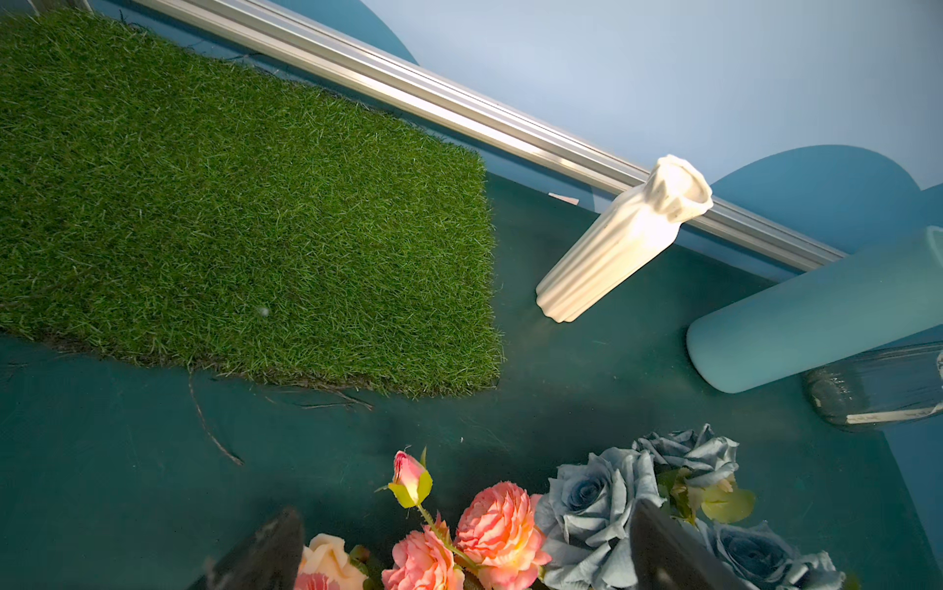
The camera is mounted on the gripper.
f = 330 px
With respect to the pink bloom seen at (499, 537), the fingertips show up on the left side of the frame.
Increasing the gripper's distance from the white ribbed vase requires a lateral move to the left.
